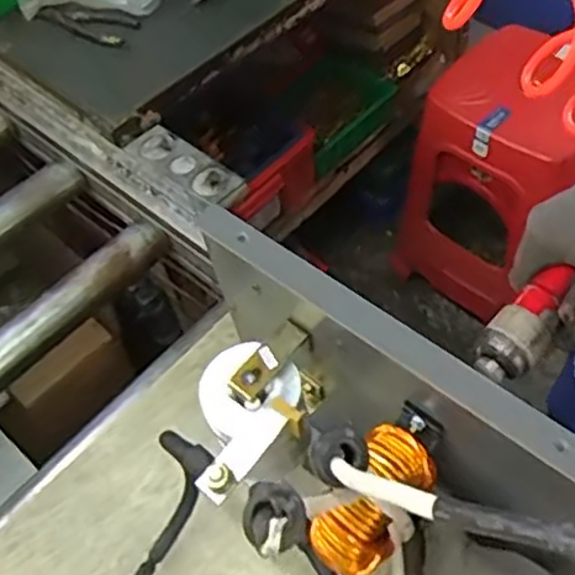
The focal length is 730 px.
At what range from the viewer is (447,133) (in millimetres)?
1200

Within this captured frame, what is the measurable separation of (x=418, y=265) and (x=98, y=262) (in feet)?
2.82

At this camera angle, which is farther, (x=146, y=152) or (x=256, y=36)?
(x=256, y=36)

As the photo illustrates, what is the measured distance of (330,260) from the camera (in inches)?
62.90

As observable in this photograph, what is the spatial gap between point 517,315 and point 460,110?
0.77 m

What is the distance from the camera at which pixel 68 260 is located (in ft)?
4.66

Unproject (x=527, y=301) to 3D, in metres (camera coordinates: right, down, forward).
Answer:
(0.175, 0.010, 0.528)

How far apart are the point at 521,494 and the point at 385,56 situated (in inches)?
45.71

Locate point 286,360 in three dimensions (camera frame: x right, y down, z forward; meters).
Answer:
(0.001, 0.045, 0.481)

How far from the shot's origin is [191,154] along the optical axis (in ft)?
2.79

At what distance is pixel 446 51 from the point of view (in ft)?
4.70

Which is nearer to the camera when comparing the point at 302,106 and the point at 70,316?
the point at 70,316

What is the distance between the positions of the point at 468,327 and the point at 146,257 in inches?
33.18

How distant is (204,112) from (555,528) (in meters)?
1.10

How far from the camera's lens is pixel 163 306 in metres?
1.18

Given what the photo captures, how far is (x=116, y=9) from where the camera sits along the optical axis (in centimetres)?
97.5

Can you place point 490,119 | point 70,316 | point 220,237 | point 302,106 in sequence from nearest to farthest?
point 220,237 < point 70,316 < point 490,119 < point 302,106

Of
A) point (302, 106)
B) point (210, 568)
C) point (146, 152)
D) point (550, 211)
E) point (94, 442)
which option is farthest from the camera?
point (302, 106)

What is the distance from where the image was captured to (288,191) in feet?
4.16

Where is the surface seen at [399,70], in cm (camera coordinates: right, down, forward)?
(22.7, -44.3, 144.1)

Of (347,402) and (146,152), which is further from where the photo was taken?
(146,152)

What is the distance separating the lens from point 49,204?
87.3 centimetres

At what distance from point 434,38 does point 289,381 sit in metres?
1.17
